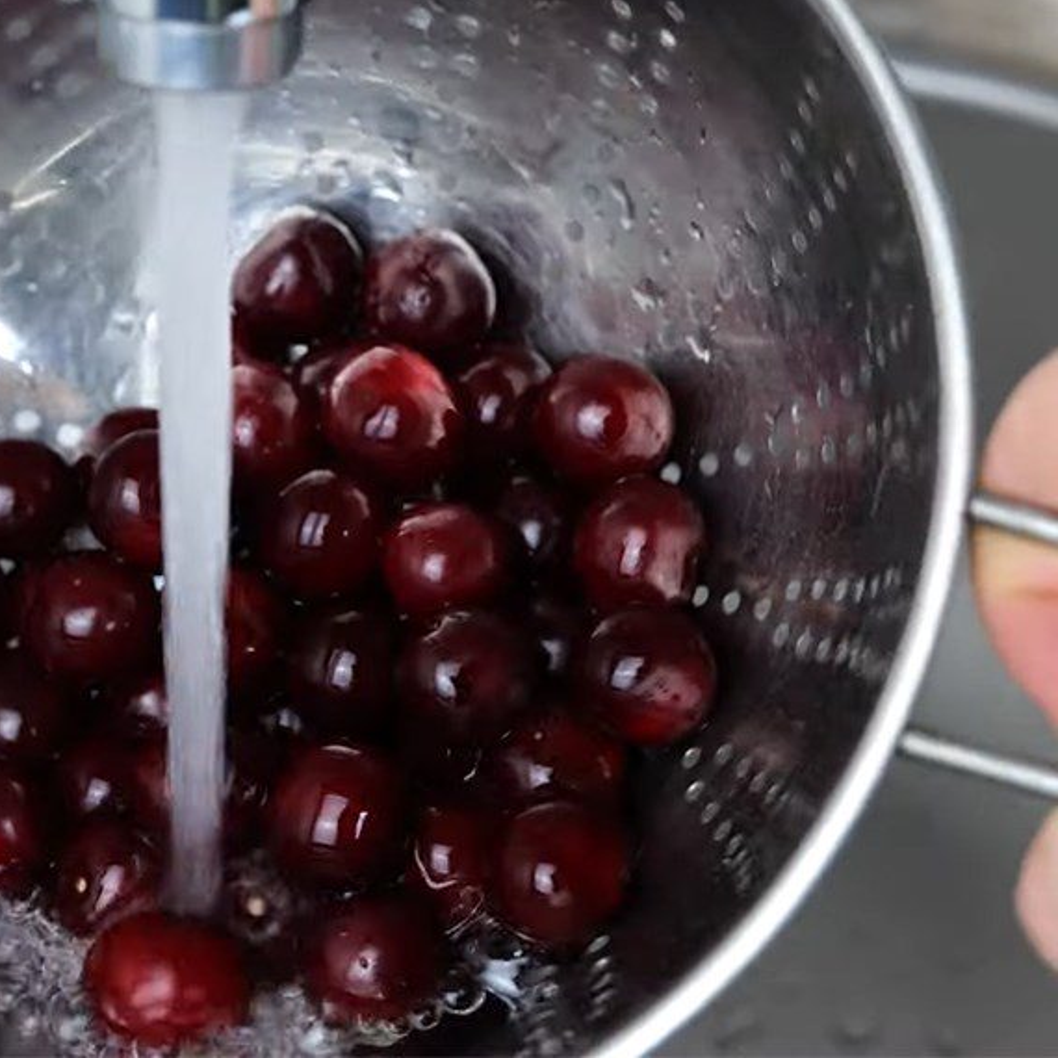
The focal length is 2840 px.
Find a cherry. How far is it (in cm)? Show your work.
Position in the image: (166, 979)
Opposite edges: (84, 967), (247, 990)
Size in the image = sqrt((247 - 84)**2 + (990 - 967)**2) = 165 px
Real size ~ 2.3 cm
Distance from the camera = focal length * real size / size in the image = 2840 * 2.3 / 165 = 39.6 cm
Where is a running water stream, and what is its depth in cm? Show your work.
Position in the image: (197, 461)
Opposite edges: (197, 93), (197, 912)
Size in the image = 912 - 93 = 819 px
Real size ~ 11.1 cm
Distance from the camera = focal length * real size / size in the image = 2840 * 11.1 / 819 = 38.5 cm
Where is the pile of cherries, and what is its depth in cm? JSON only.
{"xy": [348, 648], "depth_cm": 43.5}
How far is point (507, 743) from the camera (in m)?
0.427
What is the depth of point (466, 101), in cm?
46.2
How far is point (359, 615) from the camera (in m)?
0.442
